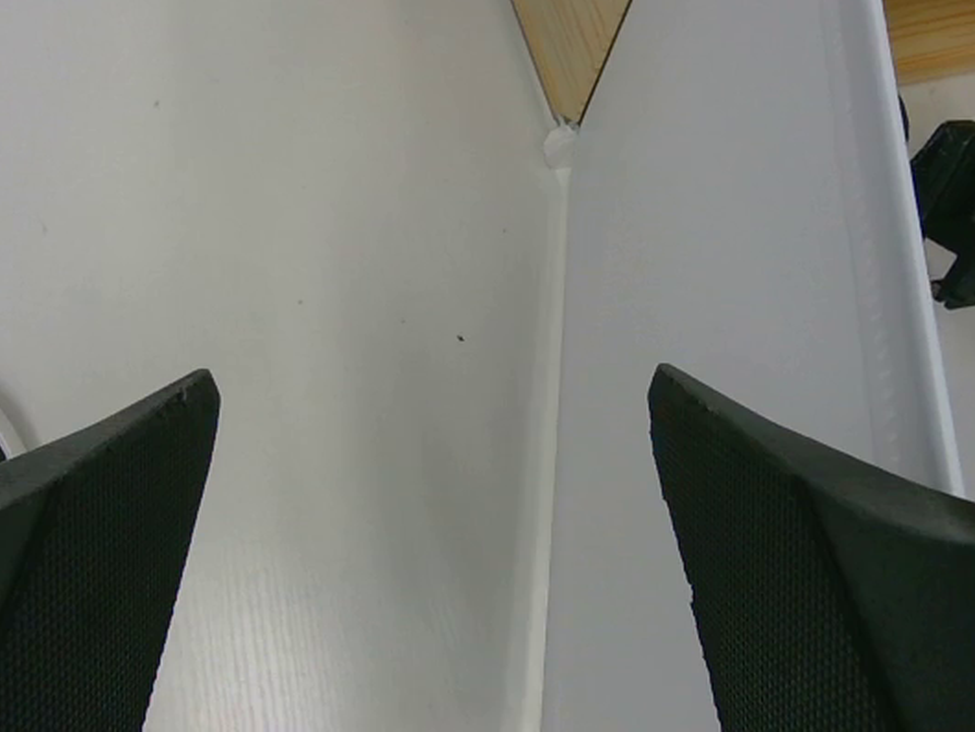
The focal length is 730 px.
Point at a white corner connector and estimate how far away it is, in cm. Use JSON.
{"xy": [559, 142], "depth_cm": 49.7}
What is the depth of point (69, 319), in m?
0.44
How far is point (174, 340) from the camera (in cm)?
44.4
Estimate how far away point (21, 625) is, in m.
0.08
